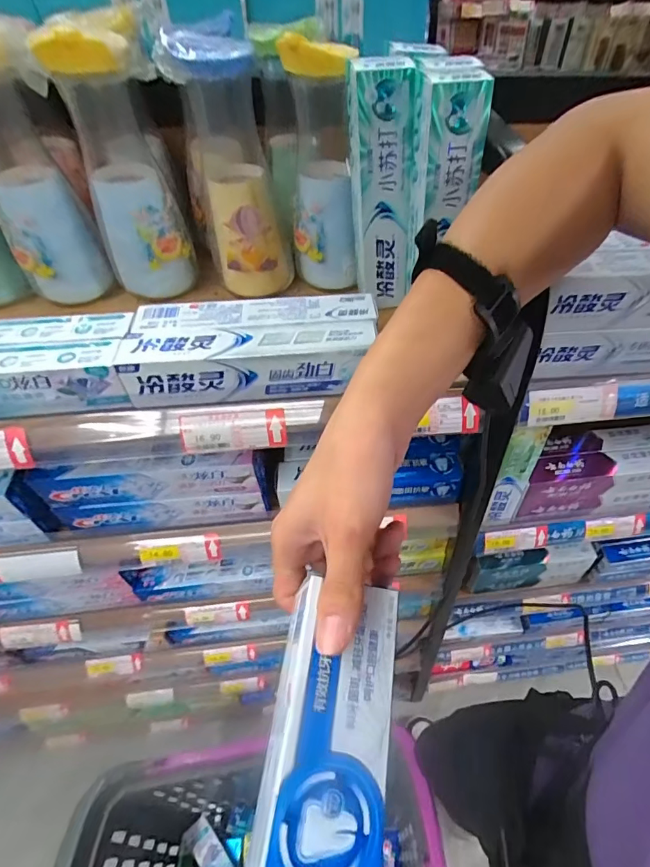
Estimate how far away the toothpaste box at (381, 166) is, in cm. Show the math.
Opposite edges: (381, 56), (381, 308)
True size ≈ 24.9 cm
Size in the image = 308 − 56 = 252 px
Focal length ≈ 470 px
Distance = focal length × true size / size in the image = 470 × 24.9 / 252 = 46.4 cm
